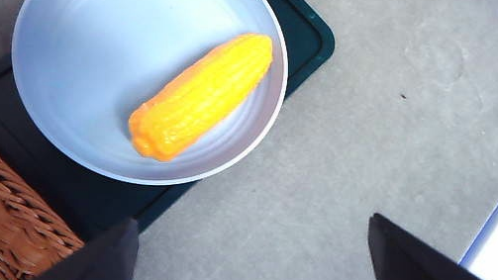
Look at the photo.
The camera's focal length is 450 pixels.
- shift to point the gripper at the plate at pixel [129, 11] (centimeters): left by 10.6, then up by 2.4
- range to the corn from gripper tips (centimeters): 22.3
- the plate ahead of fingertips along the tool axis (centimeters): 28.1
